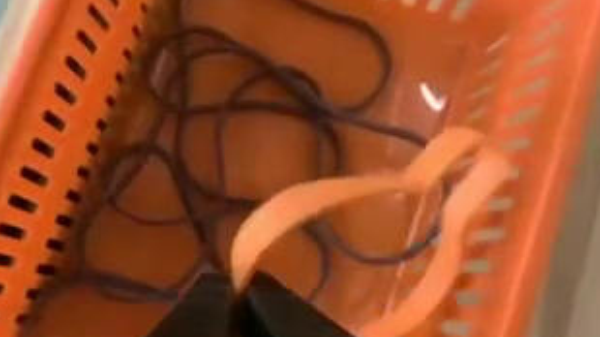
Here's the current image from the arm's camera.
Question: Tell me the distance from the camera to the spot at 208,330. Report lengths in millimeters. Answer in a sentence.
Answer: That's 79mm.

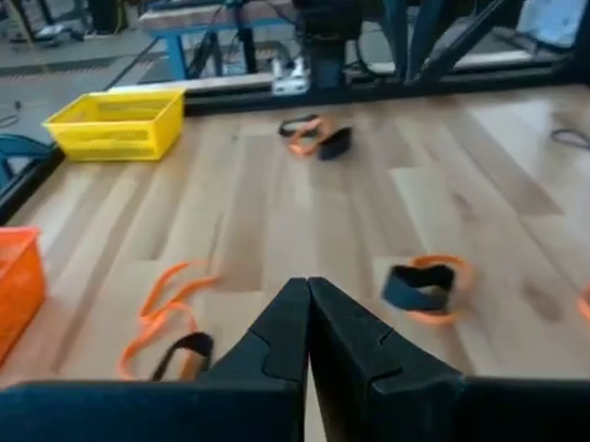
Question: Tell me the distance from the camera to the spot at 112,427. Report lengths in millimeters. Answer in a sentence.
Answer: That's 35mm.

